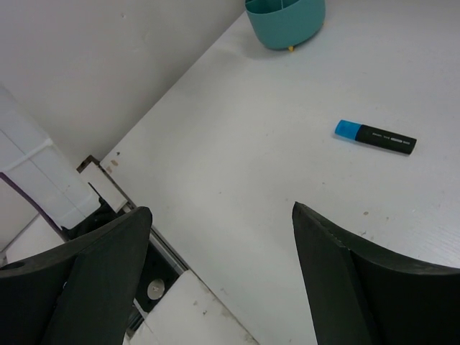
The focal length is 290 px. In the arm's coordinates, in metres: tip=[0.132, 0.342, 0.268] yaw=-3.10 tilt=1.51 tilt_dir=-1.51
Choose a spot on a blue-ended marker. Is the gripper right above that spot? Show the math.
Blue-ended marker: at (358, 132)
Where the gripper would land: (314, 304)
Offset right in the image ≈ 0.105 m
Offset up in the image ≈ 0.213 m
Image right, in the arm's axes = (cos(yaw), sin(yaw)) = (cos(-3.10), sin(-3.10)) = (-0.999, -0.042)
Image up, in the arm's axes = (-sin(yaw), cos(yaw)) = (0.042, -0.999)
Move = offset right * image right + offset up * image up = 0.105 * (-0.999, -0.042) + 0.213 * (0.042, -0.999) = (-0.096, -0.217) m
Goal = tip + move = (0.132, 0.342) + (-0.096, -0.217) = (0.036, 0.125) m
Length of the move = sqrt((-0.096)^2 + (-0.217)^2) = 0.237 m
Lined up (within 0.02 m)? 0.237 >= 0.02, so no
